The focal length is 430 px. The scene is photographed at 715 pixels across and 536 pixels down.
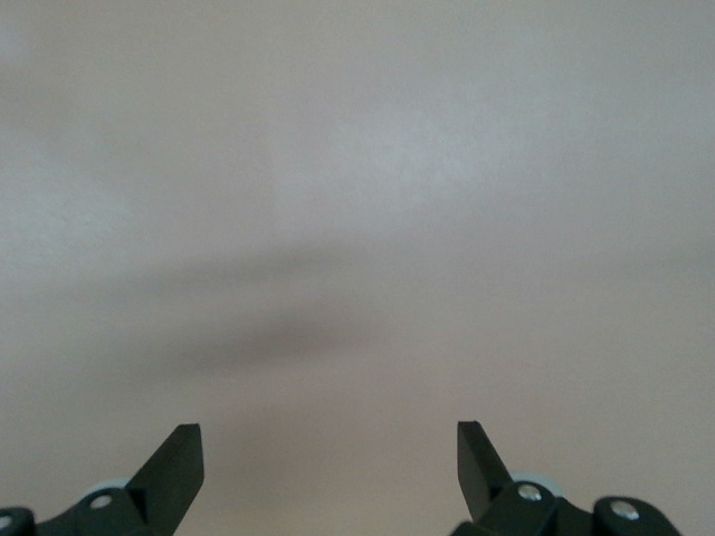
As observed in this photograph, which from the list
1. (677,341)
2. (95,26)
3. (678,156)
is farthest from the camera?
(677,341)

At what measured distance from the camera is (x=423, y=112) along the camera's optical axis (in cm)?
51.1

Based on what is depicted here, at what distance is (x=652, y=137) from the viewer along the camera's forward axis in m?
0.52

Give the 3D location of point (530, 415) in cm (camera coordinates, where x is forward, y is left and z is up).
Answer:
(57.3, -22.6, -19.5)

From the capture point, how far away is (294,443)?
571mm

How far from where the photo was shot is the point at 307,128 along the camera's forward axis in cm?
51.2

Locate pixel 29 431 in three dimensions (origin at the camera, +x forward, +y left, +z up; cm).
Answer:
(56.0, 43.2, -21.2)

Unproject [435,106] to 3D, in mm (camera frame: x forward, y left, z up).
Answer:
(510, -89, 193)

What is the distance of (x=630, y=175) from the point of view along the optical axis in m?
0.53

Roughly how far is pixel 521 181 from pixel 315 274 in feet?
0.91

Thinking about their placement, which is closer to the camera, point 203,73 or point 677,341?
point 203,73

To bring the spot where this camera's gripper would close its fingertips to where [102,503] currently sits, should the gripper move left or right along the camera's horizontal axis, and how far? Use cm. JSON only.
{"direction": "left", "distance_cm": 5.1}

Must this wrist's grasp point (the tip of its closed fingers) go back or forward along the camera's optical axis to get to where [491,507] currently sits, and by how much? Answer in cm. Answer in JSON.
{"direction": "back", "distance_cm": 6.2}

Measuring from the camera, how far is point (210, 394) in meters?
0.56

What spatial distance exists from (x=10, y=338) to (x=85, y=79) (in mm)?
334

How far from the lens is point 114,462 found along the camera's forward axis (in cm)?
56.9

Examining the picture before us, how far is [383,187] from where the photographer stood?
52.4 cm

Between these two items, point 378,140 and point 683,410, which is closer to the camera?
point 378,140

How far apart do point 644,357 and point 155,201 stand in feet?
2.14

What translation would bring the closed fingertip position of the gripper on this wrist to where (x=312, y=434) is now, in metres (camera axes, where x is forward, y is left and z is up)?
(0.406, 0.053, -0.159)

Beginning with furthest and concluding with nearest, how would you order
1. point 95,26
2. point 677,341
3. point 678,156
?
point 677,341
point 678,156
point 95,26

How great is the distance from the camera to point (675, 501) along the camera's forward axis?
59.7 centimetres

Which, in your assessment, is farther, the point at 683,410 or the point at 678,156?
the point at 683,410

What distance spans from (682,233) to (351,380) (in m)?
0.46

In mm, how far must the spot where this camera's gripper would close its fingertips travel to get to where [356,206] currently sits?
388

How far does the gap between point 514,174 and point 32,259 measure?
1.966 ft

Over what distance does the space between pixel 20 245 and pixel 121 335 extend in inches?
6.35
